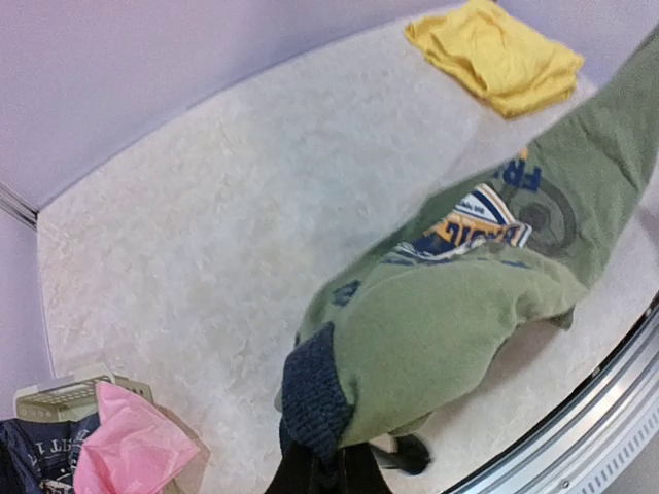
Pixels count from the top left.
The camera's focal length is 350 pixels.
Point (165,436) and point (147,362) differ in depth, and the closer of them is point (165,436).
Point (390,216) and point (462,86) differ in depth, and the closer of them is point (390,216).
Relative to the camera, point (372,156) sits at a depth of 19 inches.
distance from point (191,179) to point (165,436) is roughly 15 inches
The camera sees point (191,179) at a depth of 20 inches.
The distance from the camera to point (463,102) comes out to 20 inches.
The segment joining point (463,102) and point (390,216) has a length of 10 inches.
